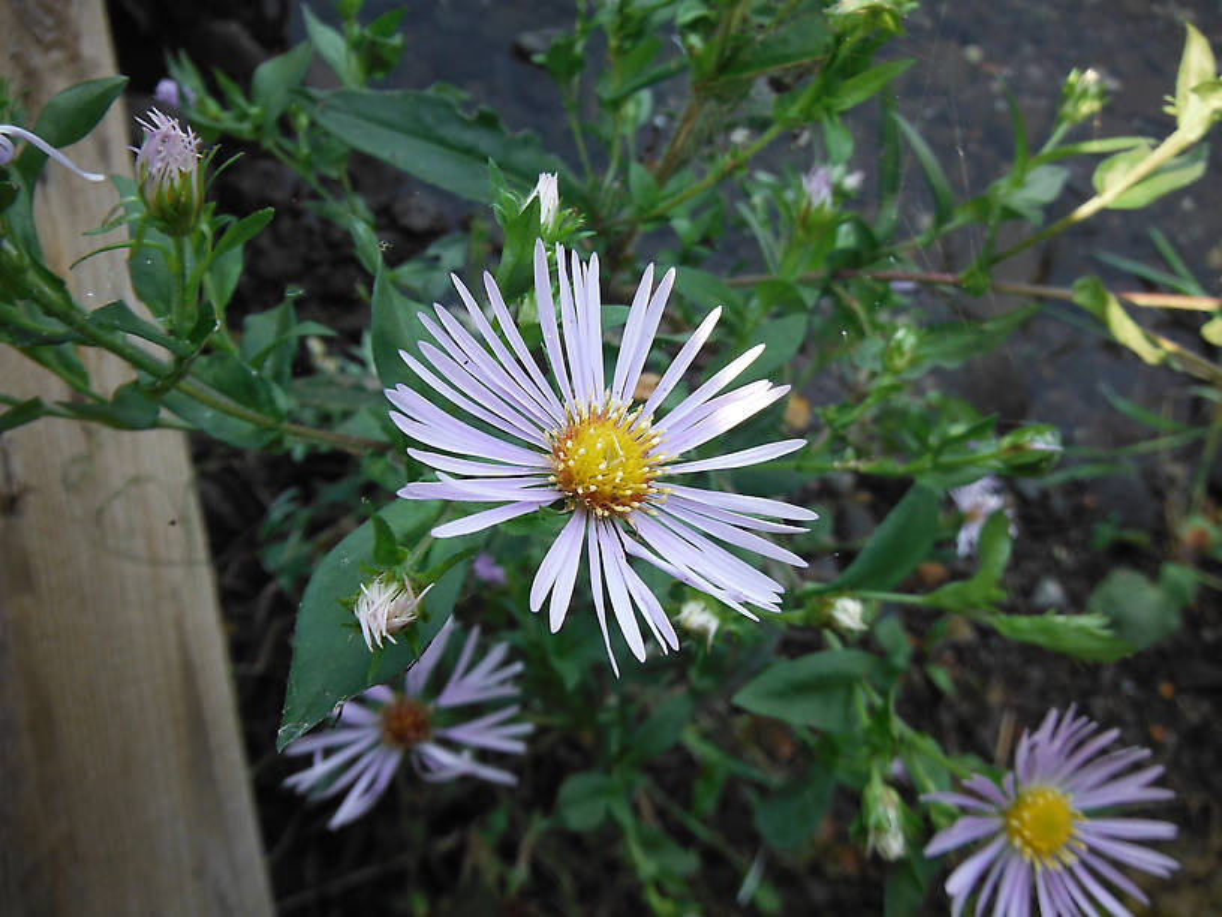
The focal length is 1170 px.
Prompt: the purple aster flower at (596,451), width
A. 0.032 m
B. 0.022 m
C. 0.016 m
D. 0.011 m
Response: A. 0.032 m

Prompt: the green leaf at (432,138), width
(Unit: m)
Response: 0.010 m.

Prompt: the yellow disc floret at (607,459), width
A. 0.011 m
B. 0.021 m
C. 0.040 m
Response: A. 0.011 m

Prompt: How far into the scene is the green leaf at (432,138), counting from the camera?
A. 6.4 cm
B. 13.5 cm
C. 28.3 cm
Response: B. 13.5 cm

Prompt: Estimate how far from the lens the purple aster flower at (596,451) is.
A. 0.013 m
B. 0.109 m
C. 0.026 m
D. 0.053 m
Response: B. 0.109 m

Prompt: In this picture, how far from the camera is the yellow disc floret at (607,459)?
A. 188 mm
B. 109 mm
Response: B. 109 mm

